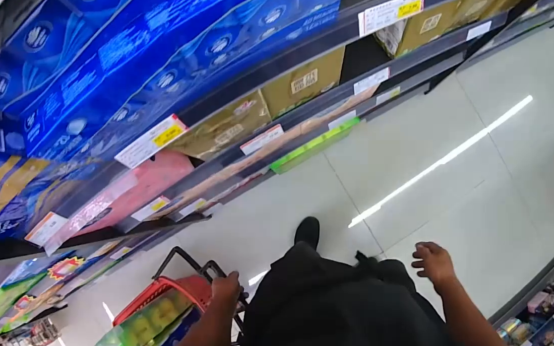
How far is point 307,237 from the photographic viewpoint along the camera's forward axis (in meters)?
1.344

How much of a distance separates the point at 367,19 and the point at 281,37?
0.372 feet

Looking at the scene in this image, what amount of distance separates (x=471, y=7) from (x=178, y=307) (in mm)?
1347

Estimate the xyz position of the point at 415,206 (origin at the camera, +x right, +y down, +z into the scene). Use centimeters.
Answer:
(66.4, 16.7, 140.0)

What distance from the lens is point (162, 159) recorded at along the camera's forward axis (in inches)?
18.99

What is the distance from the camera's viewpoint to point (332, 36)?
0.337 meters

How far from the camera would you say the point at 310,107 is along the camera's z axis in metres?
0.628

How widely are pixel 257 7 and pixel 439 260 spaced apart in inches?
21.32

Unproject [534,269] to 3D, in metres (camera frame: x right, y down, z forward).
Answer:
(1.363, 0.560, 1.210)

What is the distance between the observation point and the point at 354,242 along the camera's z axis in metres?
1.345

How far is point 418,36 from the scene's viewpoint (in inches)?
21.19

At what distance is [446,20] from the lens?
1.725ft

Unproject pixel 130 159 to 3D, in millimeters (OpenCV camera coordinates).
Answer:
(-181, -15, 352)

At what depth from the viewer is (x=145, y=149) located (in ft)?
1.158

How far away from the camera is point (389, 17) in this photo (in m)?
0.335
